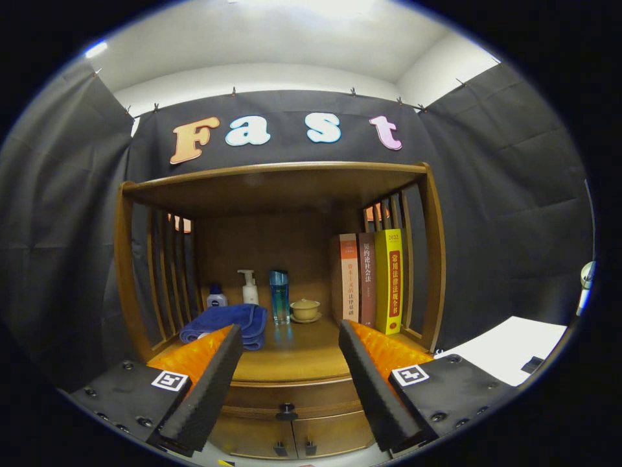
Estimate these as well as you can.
Is it the case that the wooden cabinet seen at <280, 194> lies farther from the camera than the blue bottle seen at <280, 296>? (Y/N) -> N.
Quick one: depth of the saucer seen at <313, 320>? (Unit: centimetres) Round it. Just the number. -> 56
I'd like the distance from the camera to the white pump bottle seen at <250, 288>. (Unit: centimetres) Round it. Just the number. -> 58
How far is the countertop seen at <295, 357> from where the picture was taken? (Unit: centimetres) Round it. Just the number. -> 35
Tell me the distance from the viewpoint to pixel <372, 268>. (Unit: centimetres) Round it. Just the number. -> 49
Along the viewing direction, how far away is the small bottle seen at <216, 298>? (Unit: centimetres) Round it. Just the number. -> 55
How far does pixel <395, 323> lie from the point of view of this shot? (Unit: centimetres) Round it. Just the number. -> 42
I want to know how far pixel <450, 267> is from the camera. (Unit: centimetres) Round it. Just the number. -> 94
